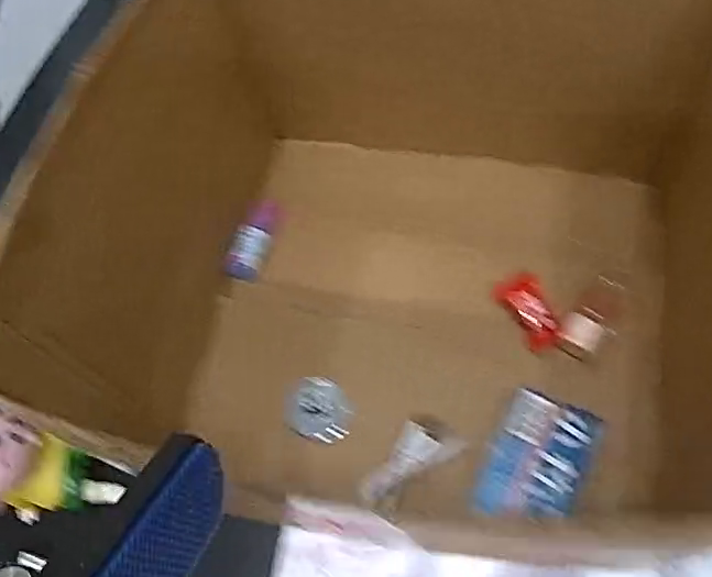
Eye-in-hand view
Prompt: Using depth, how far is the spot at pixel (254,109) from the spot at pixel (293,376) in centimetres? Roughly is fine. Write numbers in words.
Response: Eighteen centimetres.

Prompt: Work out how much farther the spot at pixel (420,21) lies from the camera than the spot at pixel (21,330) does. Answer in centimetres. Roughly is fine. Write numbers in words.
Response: Eleven centimetres.

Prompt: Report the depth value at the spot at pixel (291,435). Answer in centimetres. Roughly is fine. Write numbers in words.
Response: Forty centimetres.

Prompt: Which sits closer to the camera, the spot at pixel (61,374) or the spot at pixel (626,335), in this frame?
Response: The spot at pixel (61,374).

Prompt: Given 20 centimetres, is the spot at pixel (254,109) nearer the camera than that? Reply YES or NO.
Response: NO.

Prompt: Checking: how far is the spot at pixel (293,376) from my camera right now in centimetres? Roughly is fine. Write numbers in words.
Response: Forty-one centimetres.

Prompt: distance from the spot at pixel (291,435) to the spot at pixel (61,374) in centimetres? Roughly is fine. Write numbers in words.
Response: Fifteen centimetres.

